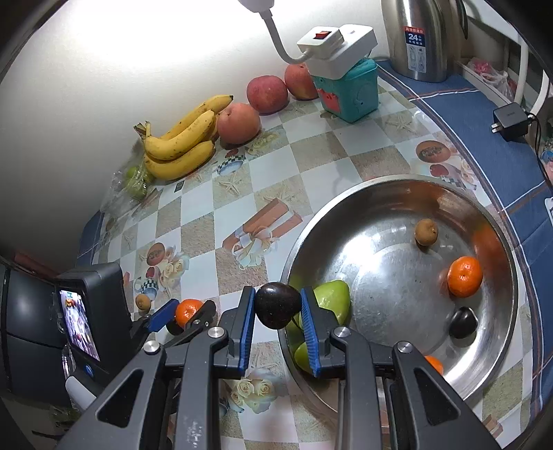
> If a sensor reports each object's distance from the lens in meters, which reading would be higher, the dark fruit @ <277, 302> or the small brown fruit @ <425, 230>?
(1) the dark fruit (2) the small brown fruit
(2) the small brown fruit
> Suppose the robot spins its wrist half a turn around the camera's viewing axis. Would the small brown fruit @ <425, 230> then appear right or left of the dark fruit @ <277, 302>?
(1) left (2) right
(1) left
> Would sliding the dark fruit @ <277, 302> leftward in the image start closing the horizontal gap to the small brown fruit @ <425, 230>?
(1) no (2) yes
(1) no
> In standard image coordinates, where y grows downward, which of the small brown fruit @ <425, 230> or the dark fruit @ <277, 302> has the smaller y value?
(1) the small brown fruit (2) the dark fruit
(1) the small brown fruit
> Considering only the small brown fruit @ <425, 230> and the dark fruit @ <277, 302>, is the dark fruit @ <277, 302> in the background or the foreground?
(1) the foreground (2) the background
(1) the foreground
